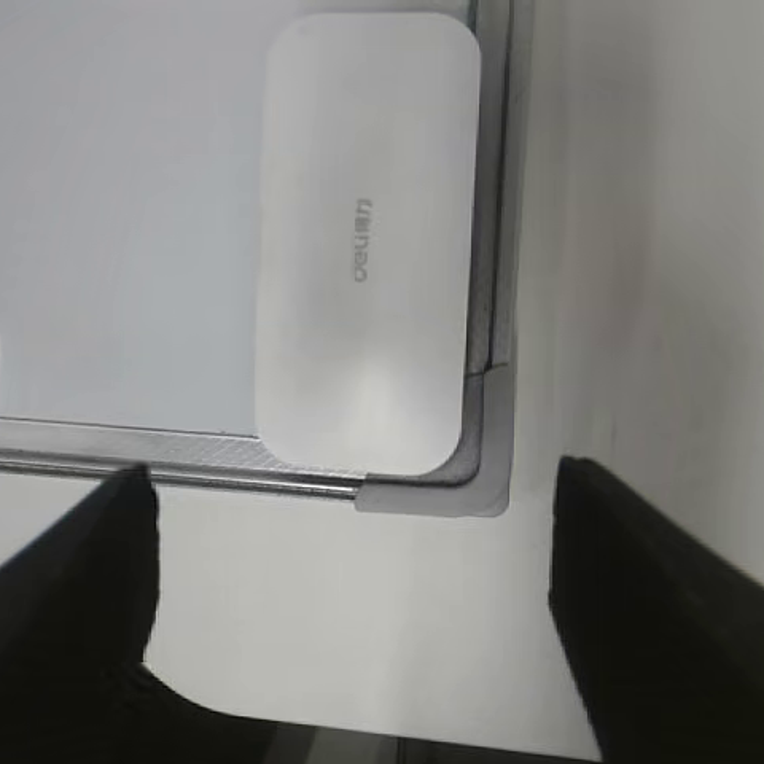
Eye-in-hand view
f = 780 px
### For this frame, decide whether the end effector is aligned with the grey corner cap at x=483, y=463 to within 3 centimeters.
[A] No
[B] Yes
A

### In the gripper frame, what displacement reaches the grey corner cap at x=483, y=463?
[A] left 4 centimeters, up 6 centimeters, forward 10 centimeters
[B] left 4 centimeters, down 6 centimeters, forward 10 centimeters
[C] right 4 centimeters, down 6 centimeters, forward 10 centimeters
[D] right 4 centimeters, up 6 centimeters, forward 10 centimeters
C

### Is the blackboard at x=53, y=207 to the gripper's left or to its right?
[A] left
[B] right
A

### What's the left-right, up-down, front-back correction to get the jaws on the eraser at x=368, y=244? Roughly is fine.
right 1 centimeter, up 1 centimeter and forward 12 centimeters

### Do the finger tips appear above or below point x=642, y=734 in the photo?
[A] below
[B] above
B

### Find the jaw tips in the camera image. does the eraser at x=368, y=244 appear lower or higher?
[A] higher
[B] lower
A

